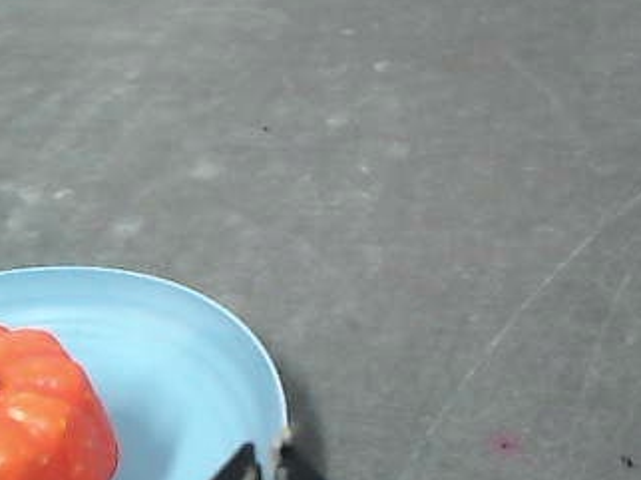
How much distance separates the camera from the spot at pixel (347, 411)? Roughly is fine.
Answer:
about 12 inches
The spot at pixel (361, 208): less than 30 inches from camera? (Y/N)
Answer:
Y
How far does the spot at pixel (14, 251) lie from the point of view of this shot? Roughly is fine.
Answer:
about 16 inches
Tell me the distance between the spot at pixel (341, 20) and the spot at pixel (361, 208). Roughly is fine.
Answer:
about 11 inches
